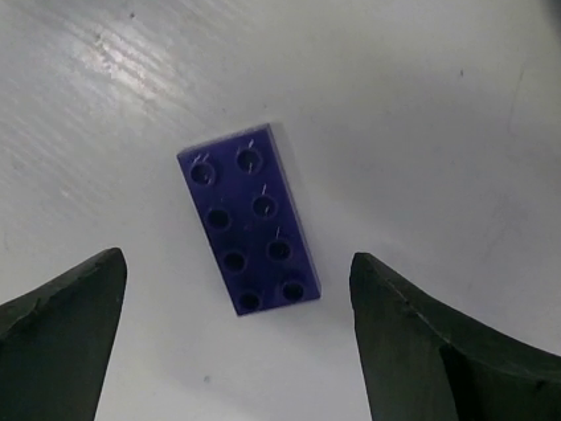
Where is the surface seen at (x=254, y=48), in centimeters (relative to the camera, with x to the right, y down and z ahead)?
(-0.8, -5.0, 15.9)

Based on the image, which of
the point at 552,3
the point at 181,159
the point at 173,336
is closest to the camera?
the point at 552,3

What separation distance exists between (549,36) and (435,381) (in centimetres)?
11.8

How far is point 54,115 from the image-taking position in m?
0.172

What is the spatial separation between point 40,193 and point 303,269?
0.098 m

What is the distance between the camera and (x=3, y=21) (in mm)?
162

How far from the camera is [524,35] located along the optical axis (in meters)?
0.151

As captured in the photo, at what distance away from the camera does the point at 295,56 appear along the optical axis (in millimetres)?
158

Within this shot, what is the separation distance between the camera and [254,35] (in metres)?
0.157

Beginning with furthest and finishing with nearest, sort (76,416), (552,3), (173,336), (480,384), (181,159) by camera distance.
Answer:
(173,336), (181,159), (552,3), (76,416), (480,384)

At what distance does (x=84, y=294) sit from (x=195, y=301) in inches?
3.26

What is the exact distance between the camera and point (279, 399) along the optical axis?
0.207 metres

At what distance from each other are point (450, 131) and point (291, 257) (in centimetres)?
6.5

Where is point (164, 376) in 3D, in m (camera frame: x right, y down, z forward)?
(-0.047, 0.067, 0.209)

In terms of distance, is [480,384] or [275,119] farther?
[275,119]

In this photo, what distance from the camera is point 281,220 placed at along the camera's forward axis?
0.174 metres

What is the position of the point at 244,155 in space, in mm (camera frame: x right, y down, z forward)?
(-12, -18, 167)

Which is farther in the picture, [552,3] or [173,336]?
[173,336]

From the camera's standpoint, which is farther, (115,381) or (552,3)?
(115,381)

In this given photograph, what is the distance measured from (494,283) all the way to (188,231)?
0.107 m

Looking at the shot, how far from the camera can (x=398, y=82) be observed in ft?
0.521

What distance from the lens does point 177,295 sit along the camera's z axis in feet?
0.636

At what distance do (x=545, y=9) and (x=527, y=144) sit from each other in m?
0.039
